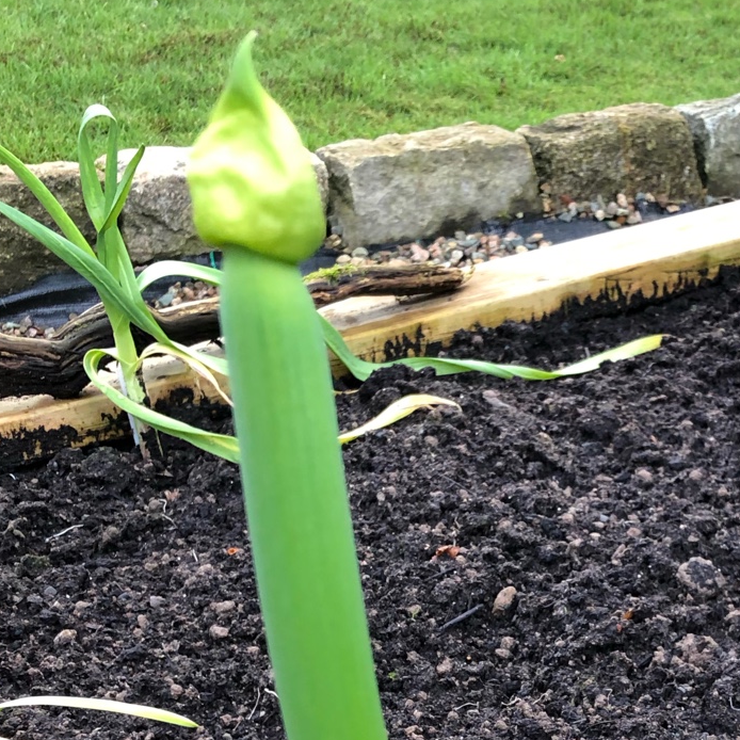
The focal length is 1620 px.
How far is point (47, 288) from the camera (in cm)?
204.1
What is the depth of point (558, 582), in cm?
133.0
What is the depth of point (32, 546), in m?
1.397
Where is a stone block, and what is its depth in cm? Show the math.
Pixel: (428, 182)
Endpoints: (328, 196), (533, 169)
Apparent size = sqrt((533 - 328)**2 + (196 - 169)**2) = 207 px
True size ~ 28.6 cm
Depth = focal length * true size / apparent size = 1620 * 28.6 / 207 = 223.8 cm
